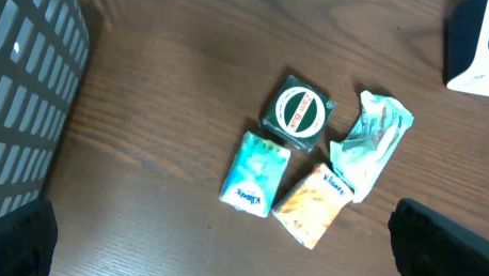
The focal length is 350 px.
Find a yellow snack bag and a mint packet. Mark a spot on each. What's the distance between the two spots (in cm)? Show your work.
Yellow snack bag: pixel (306, 212), depth ≈ 35.1 cm
Mint packet: pixel (359, 155), depth ≈ 36.3 cm
Gap in the image plane ≈ 8.0 cm
Depth gap = 36.3 − 35.1 = 1.2 cm
Total distance = √(gap in the image plane² + depth gap²) = √(8.0² + 1.2²) = 8.1 cm
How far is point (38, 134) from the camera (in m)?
0.273
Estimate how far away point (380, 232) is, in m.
0.384
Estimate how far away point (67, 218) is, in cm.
35.4
